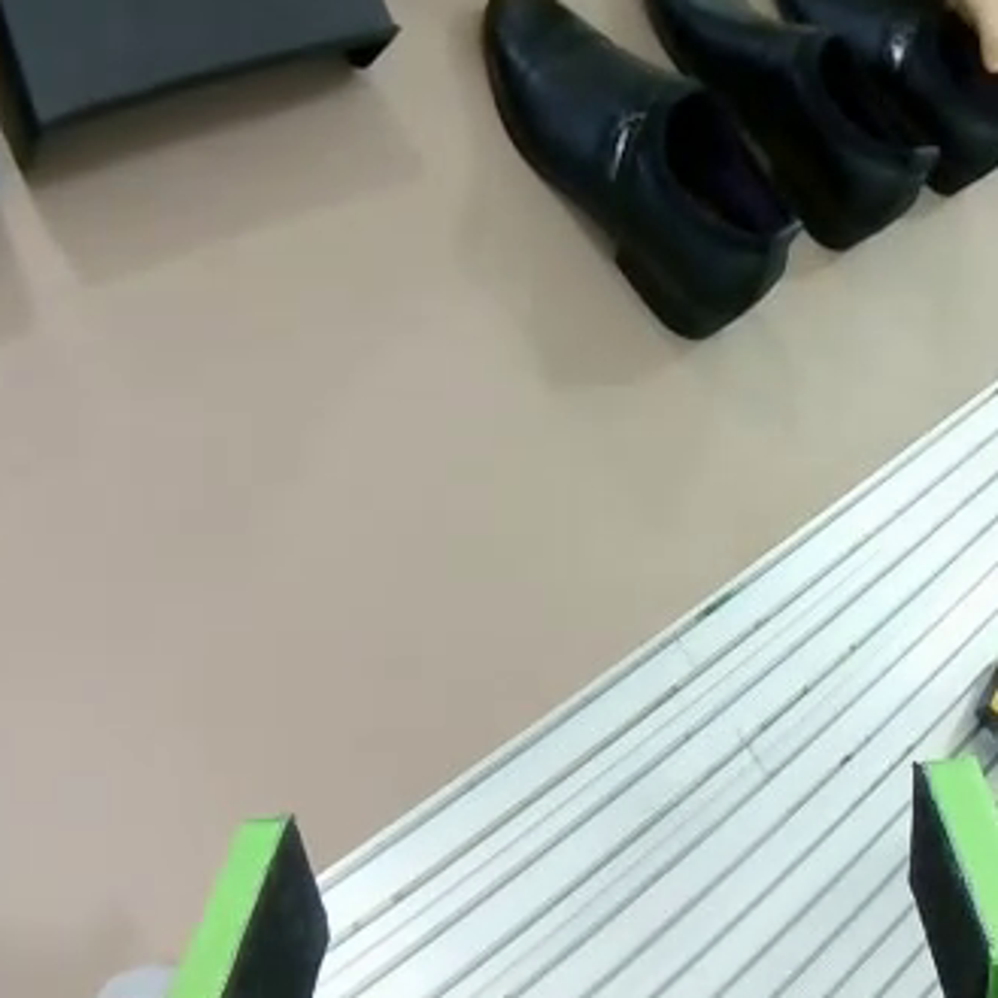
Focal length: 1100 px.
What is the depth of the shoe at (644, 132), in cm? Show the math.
Actual size ≈ 10.2 cm
Edge pixels: (568, 196), (698, 87)
Size in the image = sqrt((698 - 568)^2 + (196 - 87)^2) = 170 px
Depth = focal length * actual size / size in the image = 1100 * 10.2 / 170 = 66.0 cm
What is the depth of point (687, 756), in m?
0.729
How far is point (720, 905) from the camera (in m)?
0.702
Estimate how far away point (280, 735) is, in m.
0.488
